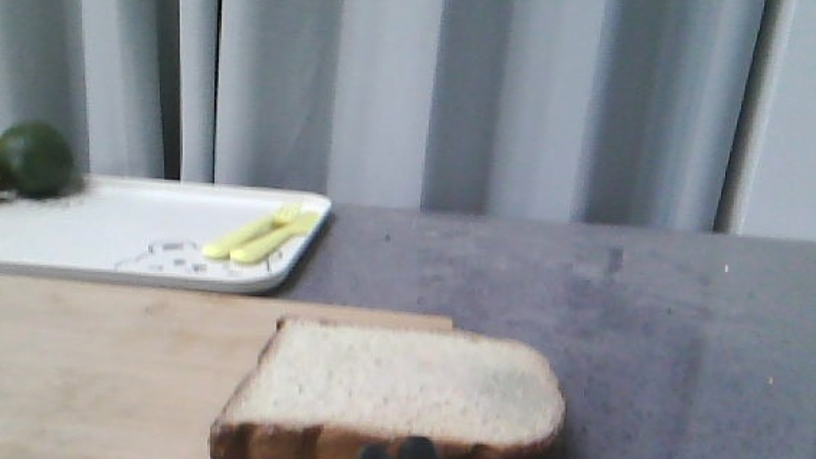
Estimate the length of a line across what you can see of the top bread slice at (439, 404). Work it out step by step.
Real span ≈ 13.5 cm
Edges: (237, 390), (562, 414)
Apparent span = √((562 − 237)² + (414 − 390)²) = 326 px
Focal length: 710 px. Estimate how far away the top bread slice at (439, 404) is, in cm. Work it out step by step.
Depth = focal length × real span ÷ apparent span = 710 × 13.5 ÷ 326 = 29.4 cm
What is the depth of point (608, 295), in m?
0.529
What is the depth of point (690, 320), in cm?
48.9
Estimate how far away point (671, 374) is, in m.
0.407
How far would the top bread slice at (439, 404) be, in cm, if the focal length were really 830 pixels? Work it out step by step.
Depth = focal length × real span ÷ apparent span = 830 × 13.5 ÷ 326 = 34.4 cm
